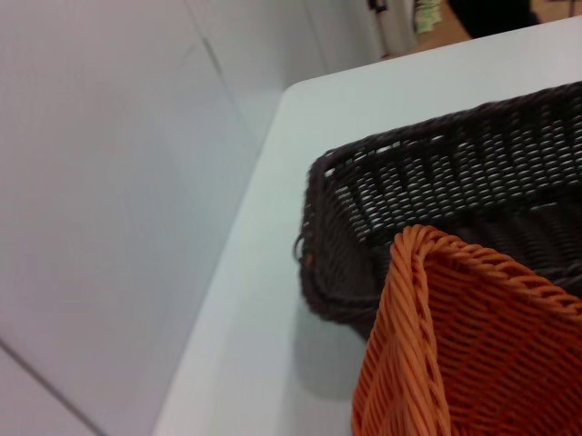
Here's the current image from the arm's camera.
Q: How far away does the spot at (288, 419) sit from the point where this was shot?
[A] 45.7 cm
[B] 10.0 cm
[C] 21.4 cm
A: A
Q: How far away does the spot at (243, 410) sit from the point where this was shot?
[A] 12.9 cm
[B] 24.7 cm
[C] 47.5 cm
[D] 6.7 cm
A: C
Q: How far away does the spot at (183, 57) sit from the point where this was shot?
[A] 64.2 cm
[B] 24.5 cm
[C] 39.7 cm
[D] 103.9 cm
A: A
